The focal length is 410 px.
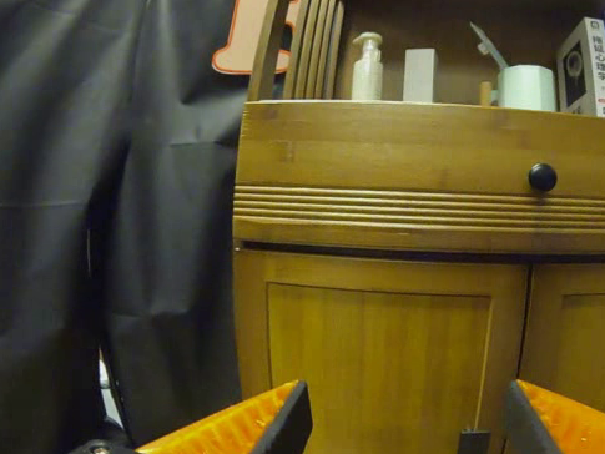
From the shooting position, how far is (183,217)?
2.532 ft

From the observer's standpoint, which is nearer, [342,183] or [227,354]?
[342,183]

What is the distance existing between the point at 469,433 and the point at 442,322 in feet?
0.448

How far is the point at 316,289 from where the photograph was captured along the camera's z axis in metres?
0.349

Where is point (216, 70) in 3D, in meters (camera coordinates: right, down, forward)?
(-0.202, -0.368, 0.786)

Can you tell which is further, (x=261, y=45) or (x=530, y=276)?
(x=261, y=45)

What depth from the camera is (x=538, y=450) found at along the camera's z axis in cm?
8.5

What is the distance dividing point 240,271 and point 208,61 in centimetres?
62.2

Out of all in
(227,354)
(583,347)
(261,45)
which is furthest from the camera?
(227,354)

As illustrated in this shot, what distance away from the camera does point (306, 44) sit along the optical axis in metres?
0.531

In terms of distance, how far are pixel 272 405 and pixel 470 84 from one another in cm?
68.4

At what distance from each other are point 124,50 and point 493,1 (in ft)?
2.430

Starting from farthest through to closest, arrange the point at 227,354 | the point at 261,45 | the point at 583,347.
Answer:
the point at 227,354 → the point at 261,45 → the point at 583,347

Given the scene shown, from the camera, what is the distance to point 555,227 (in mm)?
284

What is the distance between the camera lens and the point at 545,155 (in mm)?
284

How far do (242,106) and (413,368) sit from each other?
0.653 m

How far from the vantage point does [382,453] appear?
1.129ft

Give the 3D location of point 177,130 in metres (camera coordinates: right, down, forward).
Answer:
(-0.266, -0.215, 0.777)

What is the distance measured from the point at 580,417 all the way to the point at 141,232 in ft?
2.521

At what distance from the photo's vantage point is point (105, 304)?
2.286 ft

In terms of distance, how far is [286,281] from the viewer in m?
0.355

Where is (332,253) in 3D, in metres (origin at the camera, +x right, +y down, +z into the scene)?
(0.025, 0.026, 0.343)
